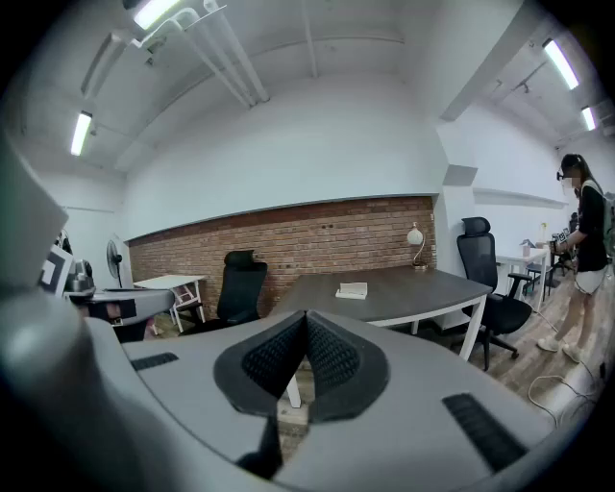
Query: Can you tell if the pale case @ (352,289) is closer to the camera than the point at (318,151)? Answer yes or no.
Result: yes
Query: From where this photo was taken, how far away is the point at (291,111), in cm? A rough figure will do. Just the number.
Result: 122
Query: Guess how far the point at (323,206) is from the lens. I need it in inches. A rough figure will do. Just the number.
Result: 53
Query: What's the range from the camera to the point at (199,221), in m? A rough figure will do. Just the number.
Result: 1.47
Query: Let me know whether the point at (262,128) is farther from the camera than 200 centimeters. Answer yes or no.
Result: no
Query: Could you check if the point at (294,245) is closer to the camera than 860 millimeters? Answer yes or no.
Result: no
